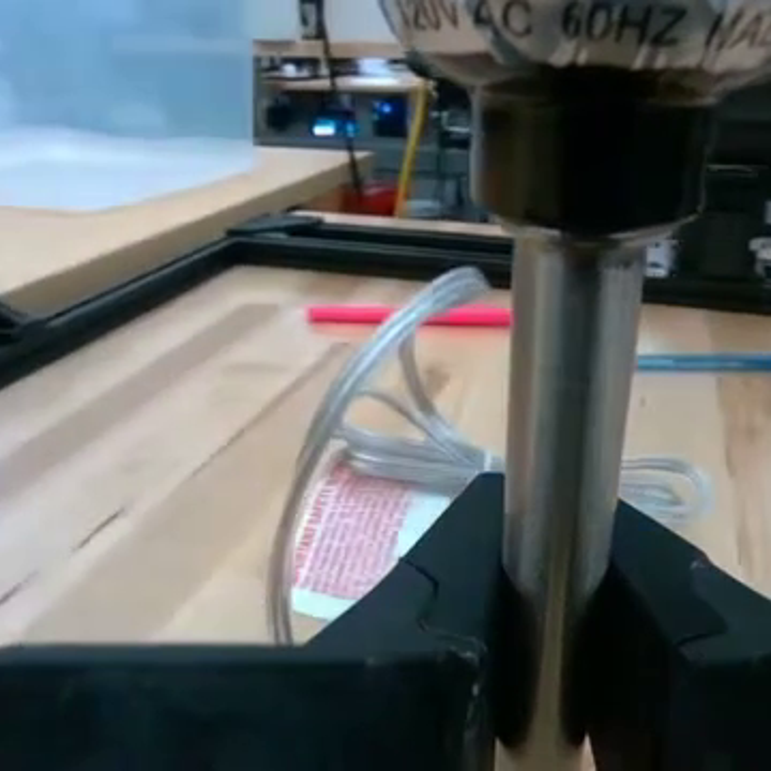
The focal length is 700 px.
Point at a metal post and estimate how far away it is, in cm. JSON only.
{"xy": [579, 279], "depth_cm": 6.0}
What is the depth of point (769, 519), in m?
0.257
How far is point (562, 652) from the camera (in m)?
0.072
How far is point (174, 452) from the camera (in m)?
0.284
